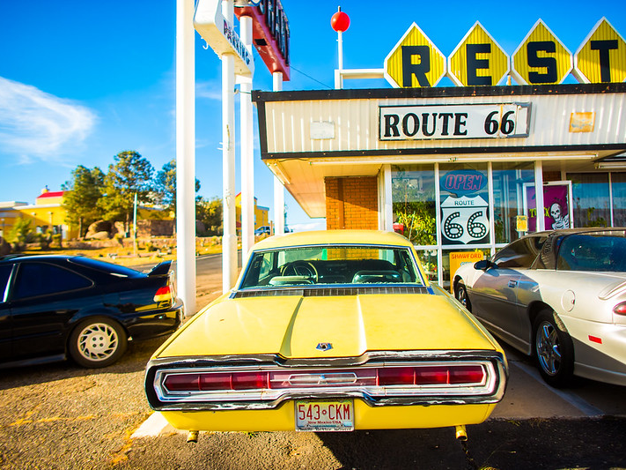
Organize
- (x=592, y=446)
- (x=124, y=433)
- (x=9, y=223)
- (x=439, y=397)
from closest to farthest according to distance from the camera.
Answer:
(x=439, y=397) < (x=592, y=446) < (x=124, y=433) < (x=9, y=223)

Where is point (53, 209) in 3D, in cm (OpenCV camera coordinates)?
(-4000, -394, 6329)

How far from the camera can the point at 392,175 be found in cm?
886

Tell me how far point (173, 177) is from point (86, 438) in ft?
217

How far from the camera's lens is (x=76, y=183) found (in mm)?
56636

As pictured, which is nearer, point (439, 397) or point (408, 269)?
point (439, 397)

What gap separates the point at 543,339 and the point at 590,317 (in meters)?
0.74

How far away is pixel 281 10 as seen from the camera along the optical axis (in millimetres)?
12768

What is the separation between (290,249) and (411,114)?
5.30m

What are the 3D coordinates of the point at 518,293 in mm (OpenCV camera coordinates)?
(2200, 622, 4250)

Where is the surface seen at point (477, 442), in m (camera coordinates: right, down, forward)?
(1.15, 1.44, 2.77)

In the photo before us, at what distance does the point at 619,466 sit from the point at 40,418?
4.38 meters

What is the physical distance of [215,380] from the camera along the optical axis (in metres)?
2.18

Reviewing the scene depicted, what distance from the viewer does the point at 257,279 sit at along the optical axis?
348 centimetres

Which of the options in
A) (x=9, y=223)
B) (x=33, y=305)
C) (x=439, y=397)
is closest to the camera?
(x=439, y=397)

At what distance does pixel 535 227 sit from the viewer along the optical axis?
8589 millimetres

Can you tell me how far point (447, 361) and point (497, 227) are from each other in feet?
24.2

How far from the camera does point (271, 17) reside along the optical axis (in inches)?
452

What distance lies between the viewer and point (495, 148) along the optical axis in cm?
787

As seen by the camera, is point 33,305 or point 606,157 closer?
point 33,305

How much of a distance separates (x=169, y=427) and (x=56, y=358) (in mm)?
2268

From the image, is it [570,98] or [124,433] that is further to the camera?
[570,98]

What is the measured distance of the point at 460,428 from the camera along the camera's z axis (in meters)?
2.21
